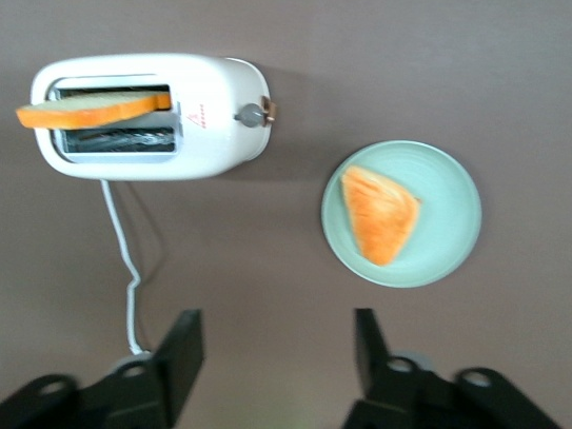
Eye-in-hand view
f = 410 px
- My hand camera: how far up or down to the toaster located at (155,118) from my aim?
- 3.1 in up
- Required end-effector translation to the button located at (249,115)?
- 2.0 in left / 3.2 in up / 10.5 in forward
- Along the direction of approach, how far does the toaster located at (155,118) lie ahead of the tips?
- 10.6 in
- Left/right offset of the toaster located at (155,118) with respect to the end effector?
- 5.7 in left
